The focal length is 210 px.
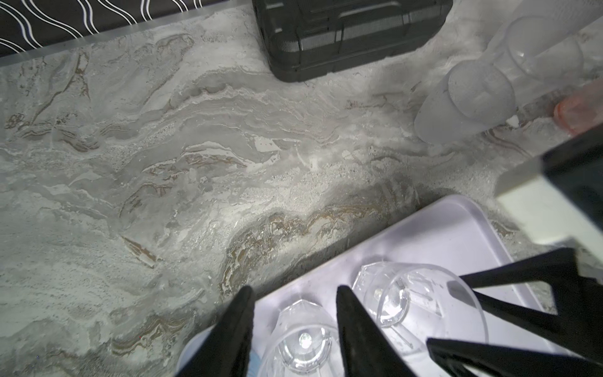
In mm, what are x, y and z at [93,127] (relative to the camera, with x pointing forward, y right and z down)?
(272, -263, -61)

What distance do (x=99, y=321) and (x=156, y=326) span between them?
0.061 metres

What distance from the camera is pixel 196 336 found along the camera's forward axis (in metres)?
0.223

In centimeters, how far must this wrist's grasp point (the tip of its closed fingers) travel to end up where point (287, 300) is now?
15.9

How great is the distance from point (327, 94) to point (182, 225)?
246 mm

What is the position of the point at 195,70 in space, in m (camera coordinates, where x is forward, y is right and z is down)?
(0.297, -0.143, -0.142)

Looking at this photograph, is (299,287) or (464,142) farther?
(464,142)

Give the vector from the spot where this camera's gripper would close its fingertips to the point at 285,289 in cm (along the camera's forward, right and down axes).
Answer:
(13.4, -1.3, 6.3)

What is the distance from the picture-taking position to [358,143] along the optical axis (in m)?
0.283

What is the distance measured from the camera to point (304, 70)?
27.2cm

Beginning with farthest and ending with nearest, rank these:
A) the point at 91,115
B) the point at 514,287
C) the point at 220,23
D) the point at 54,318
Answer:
the point at 220,23 > the point at 91,115 > the point at 514,287 > the point at 54,318

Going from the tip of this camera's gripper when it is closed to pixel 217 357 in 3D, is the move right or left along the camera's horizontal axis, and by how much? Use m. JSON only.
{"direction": "left", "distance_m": 0.022}

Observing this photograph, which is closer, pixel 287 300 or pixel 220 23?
pixel 287 300

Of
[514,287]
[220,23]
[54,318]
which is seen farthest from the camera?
[220,23]

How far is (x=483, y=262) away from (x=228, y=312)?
0.307m

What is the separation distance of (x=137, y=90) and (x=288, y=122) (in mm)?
209

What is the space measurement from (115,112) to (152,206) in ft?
0.439

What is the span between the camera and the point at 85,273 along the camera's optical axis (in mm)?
234

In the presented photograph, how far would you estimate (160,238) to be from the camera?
0.805ft

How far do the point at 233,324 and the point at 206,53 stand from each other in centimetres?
33.5

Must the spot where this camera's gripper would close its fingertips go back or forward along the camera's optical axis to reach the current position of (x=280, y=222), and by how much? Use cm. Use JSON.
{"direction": "forward", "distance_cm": 16.0}

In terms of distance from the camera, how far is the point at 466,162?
0.283 meters

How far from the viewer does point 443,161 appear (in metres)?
0.282

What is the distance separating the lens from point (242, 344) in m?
0.078

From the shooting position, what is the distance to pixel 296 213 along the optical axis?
0.259 m

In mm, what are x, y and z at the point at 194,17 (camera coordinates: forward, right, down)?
(318, -155, -226)
